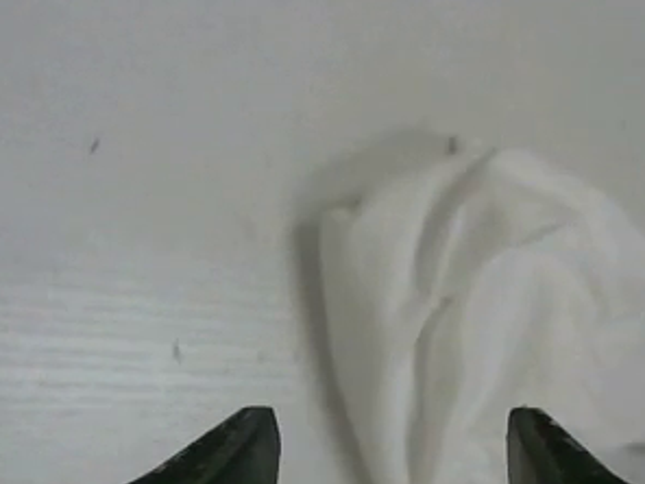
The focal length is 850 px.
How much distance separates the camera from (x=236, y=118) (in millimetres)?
305

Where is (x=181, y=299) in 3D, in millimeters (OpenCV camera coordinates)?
(-43, 18, 270)

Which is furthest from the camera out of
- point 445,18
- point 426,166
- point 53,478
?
point 445,18

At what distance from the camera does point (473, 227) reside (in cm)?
34.9

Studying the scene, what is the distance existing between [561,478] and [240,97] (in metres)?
0.23

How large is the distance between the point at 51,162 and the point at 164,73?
0.178 feet

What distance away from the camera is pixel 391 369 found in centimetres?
31.2

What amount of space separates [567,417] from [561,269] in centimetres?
6.8

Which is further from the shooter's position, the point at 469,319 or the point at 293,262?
the point at 469,319

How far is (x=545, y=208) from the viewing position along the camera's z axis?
37.4 centimetres

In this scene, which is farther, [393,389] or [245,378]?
[393,389]

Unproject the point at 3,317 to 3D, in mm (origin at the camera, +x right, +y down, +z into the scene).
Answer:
(-84, 21, 235)

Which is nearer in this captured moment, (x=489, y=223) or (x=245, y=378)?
(x=245, y=378)

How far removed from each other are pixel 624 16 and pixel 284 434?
0.37 m

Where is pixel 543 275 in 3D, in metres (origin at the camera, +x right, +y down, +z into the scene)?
(0.096, 0.015, 0.362)

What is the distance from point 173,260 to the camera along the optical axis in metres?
0.27

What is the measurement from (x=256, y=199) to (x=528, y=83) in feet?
0.63

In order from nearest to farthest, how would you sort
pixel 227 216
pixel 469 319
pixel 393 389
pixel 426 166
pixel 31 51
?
pixel 31 51
pixel 227 216
pixel 393 389
pixel 469 319
pixel 426 166

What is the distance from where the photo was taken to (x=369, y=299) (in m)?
0.32

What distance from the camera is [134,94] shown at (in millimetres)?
282

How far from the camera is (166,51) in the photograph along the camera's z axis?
11.59 inches

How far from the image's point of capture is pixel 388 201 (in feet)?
1.09

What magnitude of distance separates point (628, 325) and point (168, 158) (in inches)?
9.79
